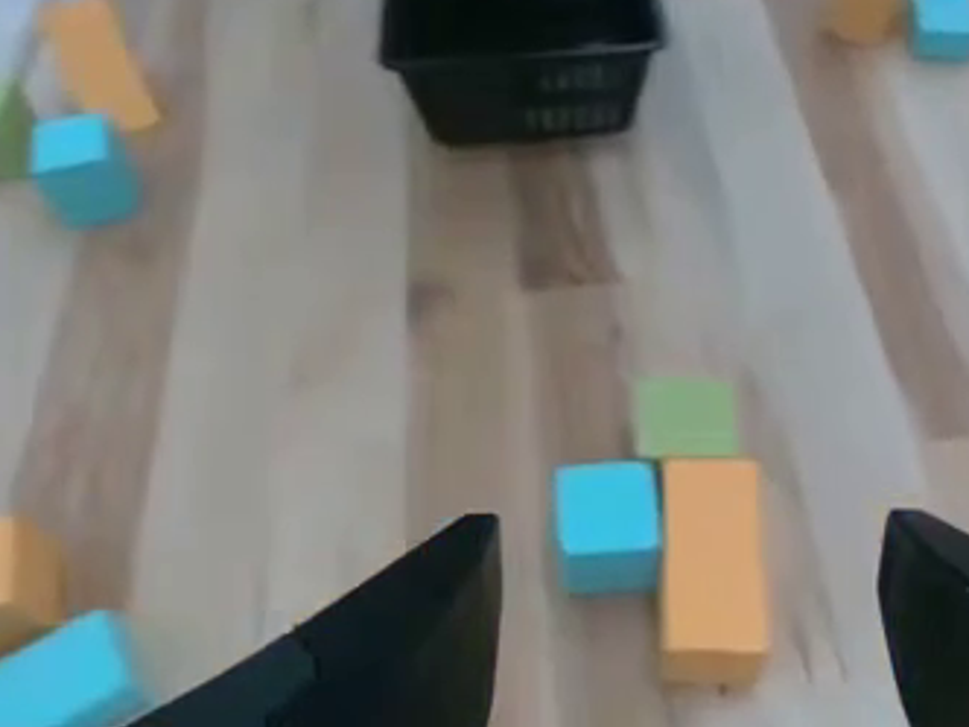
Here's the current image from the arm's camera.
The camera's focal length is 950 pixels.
Could you tell me the width of the orange block at (713, 594), in inches? Leave out the unit.

1.1

What's the real length of the orange block at (713, 594), longest dimension, in inches? Leave out the unit.

2.6

Can you estimate how far the black bin at (523, 13) is from the orange block at (713, 594), in inches? Leave out the unit.

12.8

Compare the depth of the black bin and the orange block at (713, 594); which is closer to the camera?

orange block

